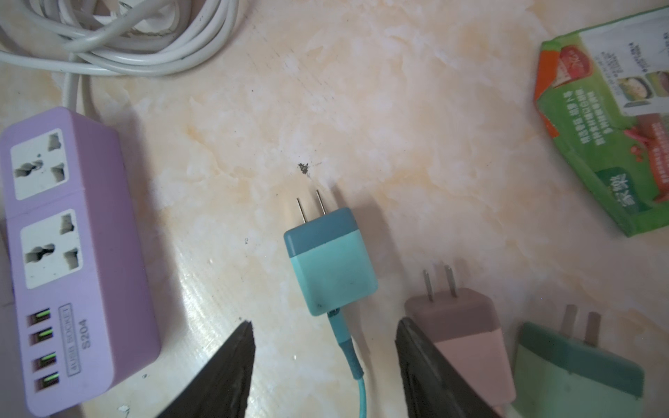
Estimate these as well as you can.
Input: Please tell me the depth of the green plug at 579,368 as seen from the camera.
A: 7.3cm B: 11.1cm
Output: B: 11.1cm
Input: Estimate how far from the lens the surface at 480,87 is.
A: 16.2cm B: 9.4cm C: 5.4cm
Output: A: 16.2cm
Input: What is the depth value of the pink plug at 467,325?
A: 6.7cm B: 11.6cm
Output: B: 11.6cm
